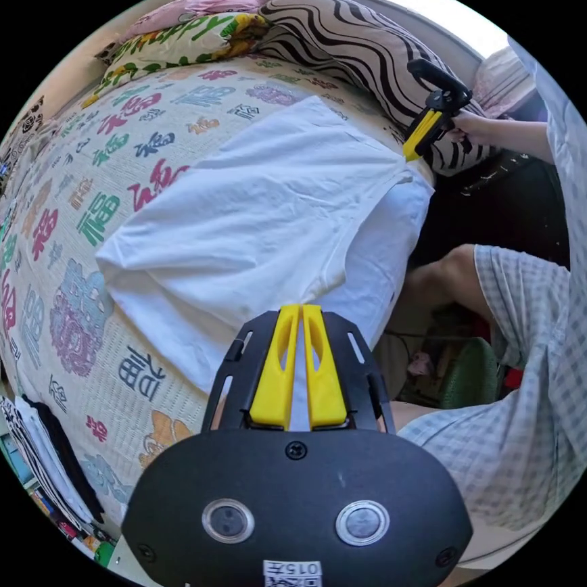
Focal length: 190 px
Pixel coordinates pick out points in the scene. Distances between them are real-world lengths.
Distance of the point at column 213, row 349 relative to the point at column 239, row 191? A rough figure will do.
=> ~24 cm.
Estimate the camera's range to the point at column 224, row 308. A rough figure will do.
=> ~23 cm.
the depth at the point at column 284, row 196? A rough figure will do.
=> ~29 cm.
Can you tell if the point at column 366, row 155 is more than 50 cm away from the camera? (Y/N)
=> N.
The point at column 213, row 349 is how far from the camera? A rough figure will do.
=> ~23 cm.
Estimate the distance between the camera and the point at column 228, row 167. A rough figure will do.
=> ~28 cm.
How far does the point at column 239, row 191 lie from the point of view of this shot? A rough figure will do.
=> ~27 cm.
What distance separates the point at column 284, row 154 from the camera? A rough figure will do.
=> ~31 cm.
